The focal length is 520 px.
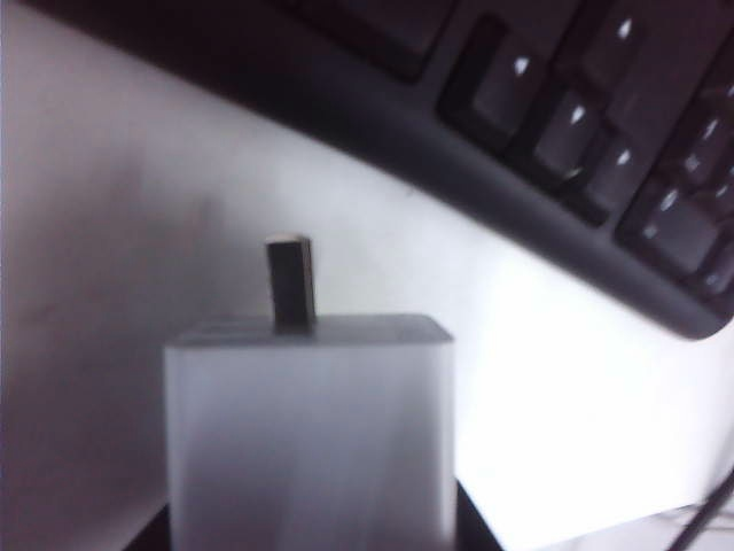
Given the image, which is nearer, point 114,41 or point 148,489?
point 114,41

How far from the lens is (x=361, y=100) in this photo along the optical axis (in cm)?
8.5

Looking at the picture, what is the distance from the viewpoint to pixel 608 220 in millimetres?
123

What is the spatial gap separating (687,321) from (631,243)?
5.1 centimetres

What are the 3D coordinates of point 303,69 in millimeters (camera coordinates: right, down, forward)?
(-11, -31, 79)

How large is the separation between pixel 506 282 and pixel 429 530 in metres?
0.077

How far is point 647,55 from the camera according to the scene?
0.106m

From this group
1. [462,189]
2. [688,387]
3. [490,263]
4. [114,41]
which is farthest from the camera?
[688,387]

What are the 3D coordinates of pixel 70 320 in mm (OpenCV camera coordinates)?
(-52, 8, 90)

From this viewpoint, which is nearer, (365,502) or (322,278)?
(365,502)

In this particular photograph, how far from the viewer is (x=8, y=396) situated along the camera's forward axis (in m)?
0.088

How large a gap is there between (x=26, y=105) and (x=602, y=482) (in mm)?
209

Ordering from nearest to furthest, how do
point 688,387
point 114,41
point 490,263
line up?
1. point 114,41
2. point 490,263
3. point 688,387

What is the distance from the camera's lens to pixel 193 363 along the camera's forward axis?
0.074 meters

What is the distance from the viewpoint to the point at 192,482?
0.076 meters

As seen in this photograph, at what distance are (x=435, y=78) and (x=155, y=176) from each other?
1.99 inches

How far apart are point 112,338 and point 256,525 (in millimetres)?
42

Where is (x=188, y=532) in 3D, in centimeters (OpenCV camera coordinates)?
(-2.7, 3.7, 7.6)

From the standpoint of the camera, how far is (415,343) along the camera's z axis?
0.077 m

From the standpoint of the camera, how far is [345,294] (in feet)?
0.382

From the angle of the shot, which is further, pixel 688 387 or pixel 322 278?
pixel 688 387

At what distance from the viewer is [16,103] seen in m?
0.078

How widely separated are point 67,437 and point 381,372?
61mm
